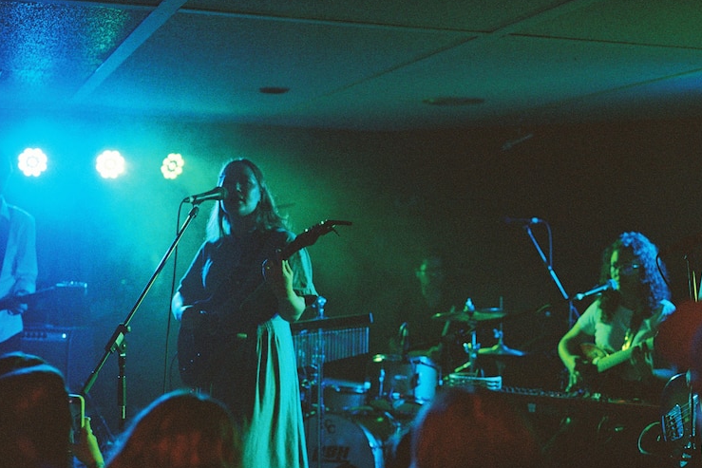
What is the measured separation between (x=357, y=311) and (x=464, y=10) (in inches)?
190

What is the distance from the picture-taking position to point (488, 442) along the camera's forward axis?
1.44 metres

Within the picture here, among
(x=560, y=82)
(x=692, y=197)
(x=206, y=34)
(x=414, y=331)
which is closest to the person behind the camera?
(x=206, y=34)

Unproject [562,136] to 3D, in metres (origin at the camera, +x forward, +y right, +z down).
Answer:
(7.44, 1.85, -0.86)

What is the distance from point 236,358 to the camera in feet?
13.6

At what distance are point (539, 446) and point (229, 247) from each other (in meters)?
3.08

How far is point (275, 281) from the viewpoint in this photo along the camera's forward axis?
4.02m

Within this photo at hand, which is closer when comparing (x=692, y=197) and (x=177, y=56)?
(x=177, y=56)

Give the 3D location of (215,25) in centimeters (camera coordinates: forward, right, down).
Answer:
(397, -63, -98)

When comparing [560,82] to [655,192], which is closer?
[560,82]

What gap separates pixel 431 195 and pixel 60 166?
3441 millimetres

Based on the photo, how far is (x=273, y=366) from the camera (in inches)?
165

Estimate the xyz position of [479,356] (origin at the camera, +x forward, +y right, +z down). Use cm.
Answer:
(694, 105, 100)

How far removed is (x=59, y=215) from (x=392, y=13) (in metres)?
4.85

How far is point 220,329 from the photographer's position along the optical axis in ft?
13.8

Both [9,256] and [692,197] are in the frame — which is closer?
[9,256]

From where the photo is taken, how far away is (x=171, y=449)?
1.66 metres

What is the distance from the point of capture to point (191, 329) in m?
4.30

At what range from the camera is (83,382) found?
7299mm

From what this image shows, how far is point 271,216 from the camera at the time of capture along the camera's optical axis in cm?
452

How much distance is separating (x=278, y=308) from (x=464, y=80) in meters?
2.11

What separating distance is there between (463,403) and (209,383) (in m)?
2.89

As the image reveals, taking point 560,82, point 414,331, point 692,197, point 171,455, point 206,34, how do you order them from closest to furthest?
1. point 171,455
2. point 206,34
3. point 560,82
4. point 692,197
5. point 414,331
